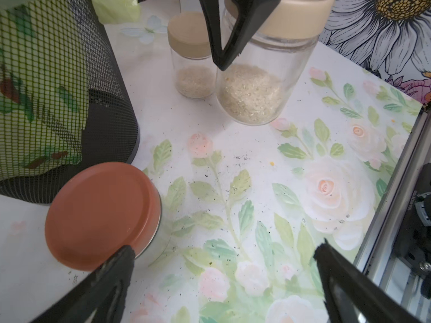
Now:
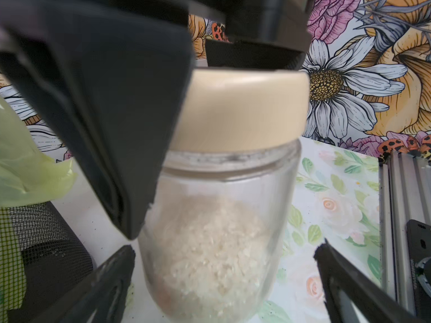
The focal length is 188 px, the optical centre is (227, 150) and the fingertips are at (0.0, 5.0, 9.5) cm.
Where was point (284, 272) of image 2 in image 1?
[302, 170]
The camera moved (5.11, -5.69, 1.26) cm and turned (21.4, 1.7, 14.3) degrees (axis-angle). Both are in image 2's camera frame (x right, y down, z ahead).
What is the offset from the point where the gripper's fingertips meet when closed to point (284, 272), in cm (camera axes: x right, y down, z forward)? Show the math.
Match in image 1: (302, 170)
Lens distortion: small, but non-square pixels can throw off triangulation
Depth by eye ~ 28.3 cm
Right of the camera ~ 8.5 cm
Down from the camera ~ 17.2 cm
Offset = (right, down, depth) - fingertips = (8.5, 17.2, 28.3) - (0.0, 5.0, 9.5) = (8.5, 12.2, 18.8) cm
Between the fingers? no
